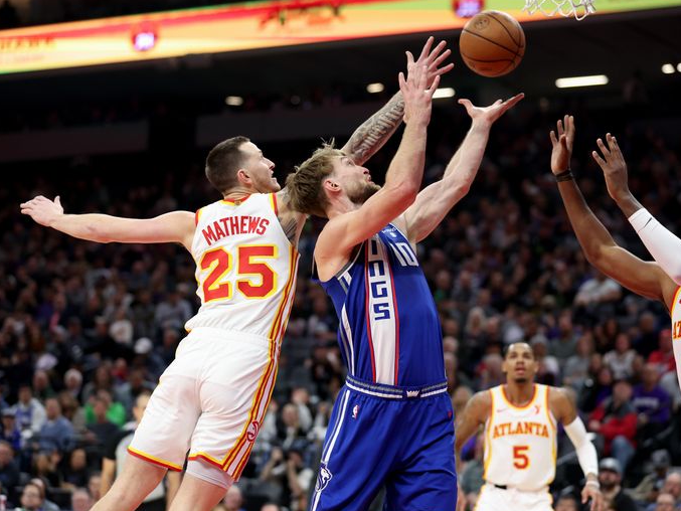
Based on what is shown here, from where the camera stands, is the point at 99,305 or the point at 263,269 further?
the point at 99,305

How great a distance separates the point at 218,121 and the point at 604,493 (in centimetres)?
1495

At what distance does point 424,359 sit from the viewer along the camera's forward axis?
189 inches

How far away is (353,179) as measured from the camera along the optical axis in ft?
16.6

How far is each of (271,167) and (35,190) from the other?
18.9 meters

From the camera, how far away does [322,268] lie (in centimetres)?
502

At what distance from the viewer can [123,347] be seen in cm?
1694

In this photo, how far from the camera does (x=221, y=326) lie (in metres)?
5.48

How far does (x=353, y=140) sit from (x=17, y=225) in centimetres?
1783

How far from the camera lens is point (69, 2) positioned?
66.6 feet

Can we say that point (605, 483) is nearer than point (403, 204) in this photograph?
No

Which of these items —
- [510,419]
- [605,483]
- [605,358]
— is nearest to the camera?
[510,419]

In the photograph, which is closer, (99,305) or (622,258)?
(622,258)

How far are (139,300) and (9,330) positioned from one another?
7.49 feet

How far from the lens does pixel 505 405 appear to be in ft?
29.0

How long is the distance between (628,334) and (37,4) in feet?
44.6

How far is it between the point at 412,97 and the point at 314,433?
8677 millimetres

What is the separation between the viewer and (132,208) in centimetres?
2163

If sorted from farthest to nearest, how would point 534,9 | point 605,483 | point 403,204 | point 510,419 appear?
1. point 605,483
2. point 510,419
3. point 534,9
4. point 403,204

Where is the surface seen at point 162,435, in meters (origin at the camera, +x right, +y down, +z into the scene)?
(-0.90, 0.91, 5.32)

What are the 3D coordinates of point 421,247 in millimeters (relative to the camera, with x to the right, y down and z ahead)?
(1407, -130, 18052)

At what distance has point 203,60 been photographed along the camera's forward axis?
17.5 meters

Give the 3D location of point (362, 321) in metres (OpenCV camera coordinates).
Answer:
(0.10, 0.31, 4.85)
